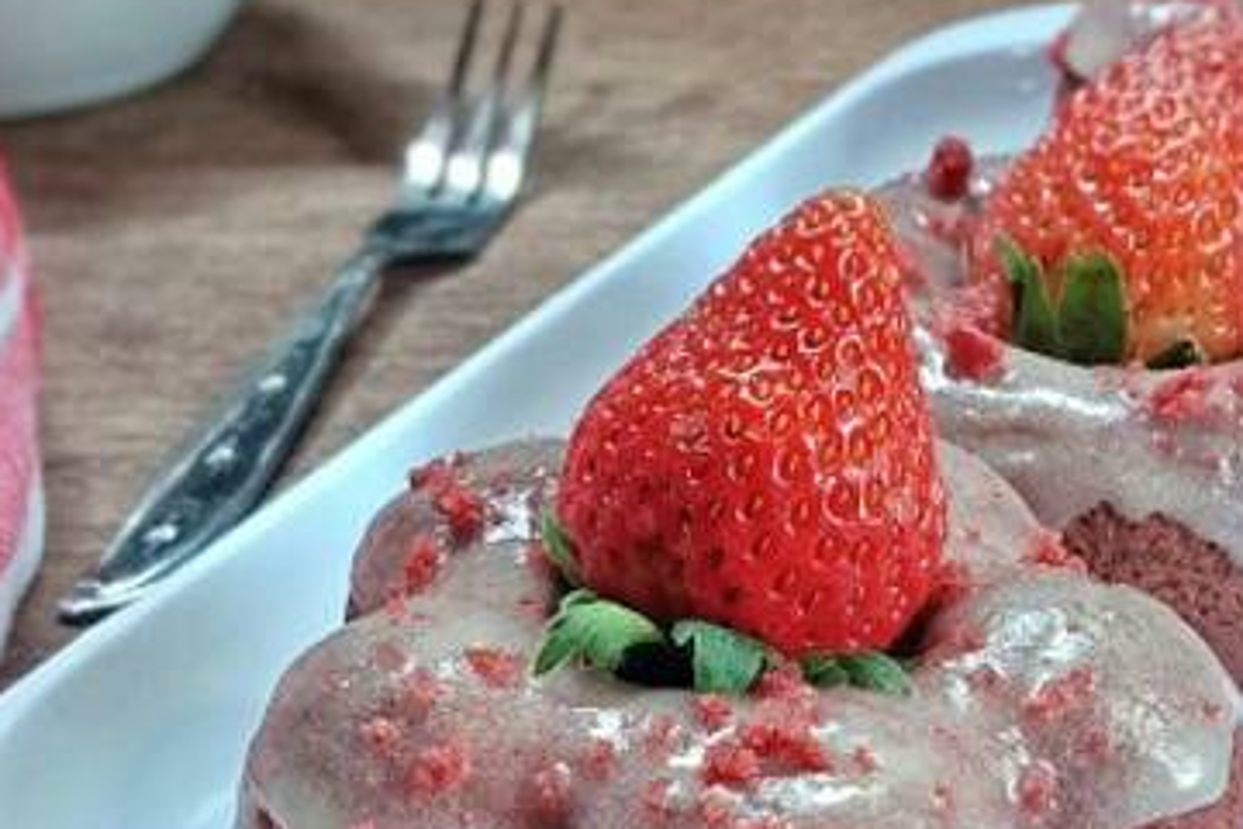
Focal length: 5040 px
**Determine whether the whole strawberry @ (771,450) is wider than 1.7 cm. Yes or no?**
Yes.

**Range to the glazed mini cake @ (1220,360)?**
That's 53.6 cm.

**Find the real distance, not the image one, between the glazed mini cake @ (1220,360) and the whole strawberry @ (771,450).**
Just about 9.3 cm.

